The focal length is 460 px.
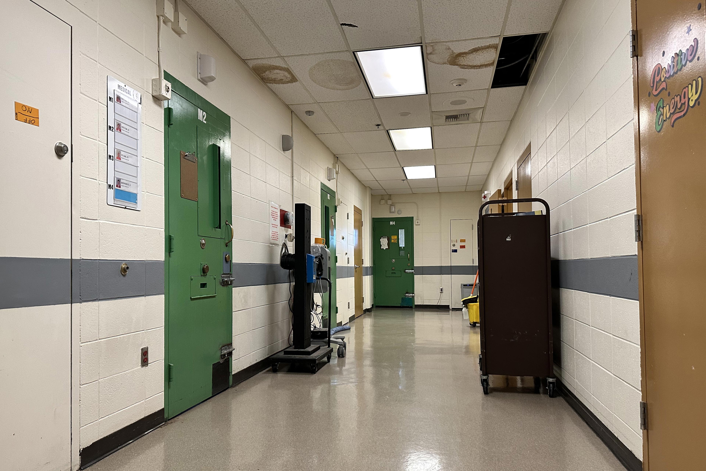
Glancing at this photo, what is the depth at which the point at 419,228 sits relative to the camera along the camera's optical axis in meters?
11.6

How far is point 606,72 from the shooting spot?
250 centimetres

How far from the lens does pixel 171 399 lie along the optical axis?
9.88 feet

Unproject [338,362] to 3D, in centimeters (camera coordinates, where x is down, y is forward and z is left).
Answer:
(136, 489, 16)

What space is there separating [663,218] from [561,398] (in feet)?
6.94

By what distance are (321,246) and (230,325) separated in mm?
1687

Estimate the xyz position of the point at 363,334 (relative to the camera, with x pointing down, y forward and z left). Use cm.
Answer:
(151, 693, -16)

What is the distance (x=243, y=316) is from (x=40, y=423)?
210cm

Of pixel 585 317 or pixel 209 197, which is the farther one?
pixel 209 197

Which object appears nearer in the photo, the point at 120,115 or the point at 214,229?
the point at 120,115

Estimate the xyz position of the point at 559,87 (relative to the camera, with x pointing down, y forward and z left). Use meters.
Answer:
(-1.16, 3.56, -1.61)

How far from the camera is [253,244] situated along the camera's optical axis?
14.2 feet

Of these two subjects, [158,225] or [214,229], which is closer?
[158,225]

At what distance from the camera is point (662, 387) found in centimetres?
187

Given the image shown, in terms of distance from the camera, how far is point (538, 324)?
347cm

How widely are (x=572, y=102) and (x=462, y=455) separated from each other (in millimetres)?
2424

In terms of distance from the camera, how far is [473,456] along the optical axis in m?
2.38

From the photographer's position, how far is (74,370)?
2.22m

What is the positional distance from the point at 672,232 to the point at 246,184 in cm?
331

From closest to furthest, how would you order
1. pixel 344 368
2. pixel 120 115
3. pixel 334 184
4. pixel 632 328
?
pixel 632 328 < pixel 120 115 < pixel 344 368 < pixel 334 184

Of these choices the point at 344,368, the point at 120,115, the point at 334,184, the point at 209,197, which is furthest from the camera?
the point at 334,184

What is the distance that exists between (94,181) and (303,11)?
6.44 feet

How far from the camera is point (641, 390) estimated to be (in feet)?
6.80
